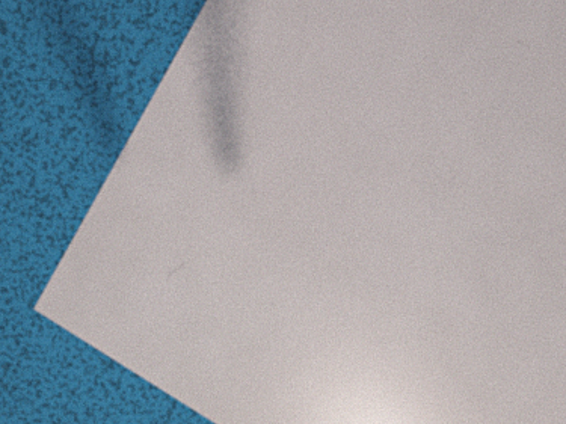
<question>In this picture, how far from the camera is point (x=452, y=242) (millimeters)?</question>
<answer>234mm</answer>
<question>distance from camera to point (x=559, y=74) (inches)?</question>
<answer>8.8in</answer>
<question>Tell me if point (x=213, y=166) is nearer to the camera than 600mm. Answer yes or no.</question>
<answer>yes</answer>
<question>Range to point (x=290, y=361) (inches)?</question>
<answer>9.5in</answer>
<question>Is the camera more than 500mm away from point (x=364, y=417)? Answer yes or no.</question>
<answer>no</answer>
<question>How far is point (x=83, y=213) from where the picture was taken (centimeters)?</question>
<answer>23.0cm</answer>
